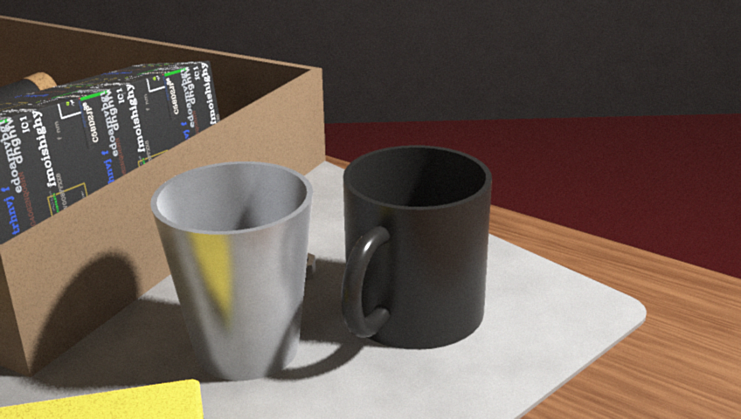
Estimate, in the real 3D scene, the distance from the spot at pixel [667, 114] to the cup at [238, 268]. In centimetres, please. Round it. around 286 cm
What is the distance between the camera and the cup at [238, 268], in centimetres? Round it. around 41 cm
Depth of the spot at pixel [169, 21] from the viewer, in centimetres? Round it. around 283 cm
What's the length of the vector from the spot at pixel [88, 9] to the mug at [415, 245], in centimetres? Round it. around 261 cm
